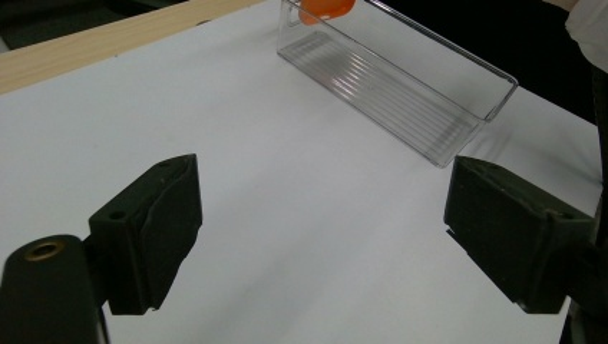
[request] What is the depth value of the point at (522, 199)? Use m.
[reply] 0.073
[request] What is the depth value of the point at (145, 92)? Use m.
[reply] 0.328
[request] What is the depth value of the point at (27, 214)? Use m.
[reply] 0.235
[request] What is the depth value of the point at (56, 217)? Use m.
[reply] 0.237
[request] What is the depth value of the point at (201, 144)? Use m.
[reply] 0.300
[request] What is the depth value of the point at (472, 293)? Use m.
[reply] 0.256
